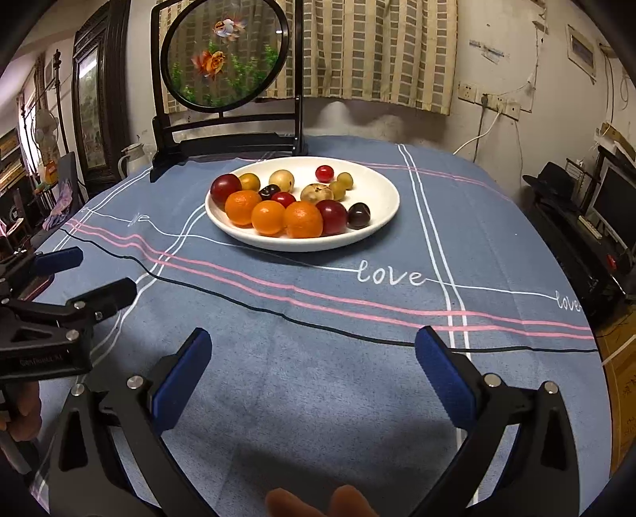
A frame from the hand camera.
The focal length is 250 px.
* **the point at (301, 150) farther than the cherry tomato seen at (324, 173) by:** 70 mm
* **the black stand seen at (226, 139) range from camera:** 457 mm
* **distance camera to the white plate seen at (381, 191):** 325 mm
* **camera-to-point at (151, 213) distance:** 326 mm
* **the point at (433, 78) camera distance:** 657 mm
